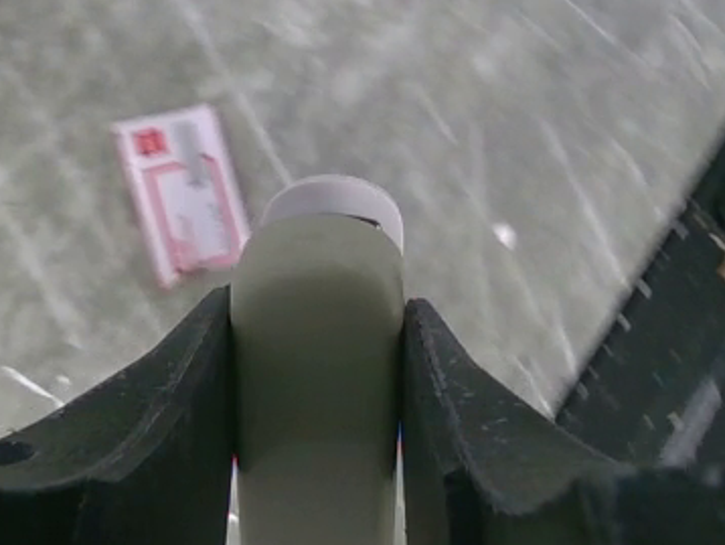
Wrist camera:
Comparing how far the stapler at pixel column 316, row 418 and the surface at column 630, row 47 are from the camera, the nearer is the stapler at pixel column 316, row 418.
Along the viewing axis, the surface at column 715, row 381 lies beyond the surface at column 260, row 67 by 0.085 metres.
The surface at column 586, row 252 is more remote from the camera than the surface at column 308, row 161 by 0.052 metres.
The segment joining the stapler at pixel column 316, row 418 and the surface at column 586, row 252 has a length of 0.289 metres.
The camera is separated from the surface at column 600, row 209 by 0.394 metres.
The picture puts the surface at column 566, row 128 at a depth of 0.386 metres.
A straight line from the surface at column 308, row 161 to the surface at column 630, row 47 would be 0.183 metres long.
